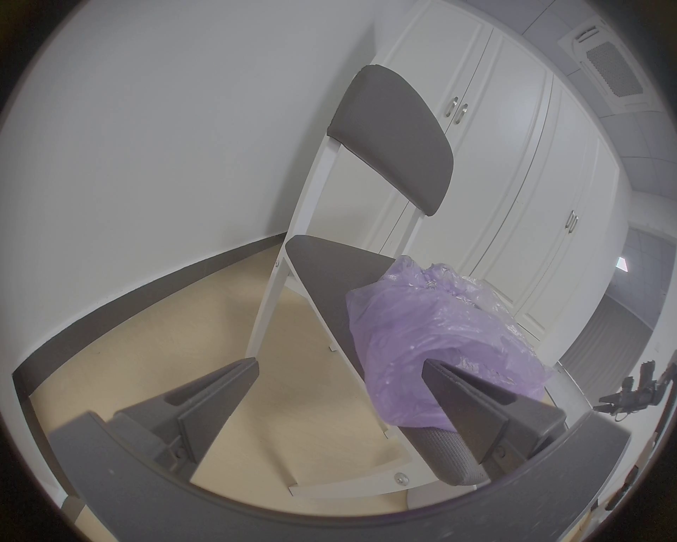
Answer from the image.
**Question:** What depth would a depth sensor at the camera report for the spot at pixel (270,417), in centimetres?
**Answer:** Somewhere near 37.6 cm.

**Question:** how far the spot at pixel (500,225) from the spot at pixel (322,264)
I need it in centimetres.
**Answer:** Best guess: 80.7 cm.

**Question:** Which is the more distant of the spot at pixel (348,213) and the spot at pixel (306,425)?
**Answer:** The spot at pixel (348,213) is farther.

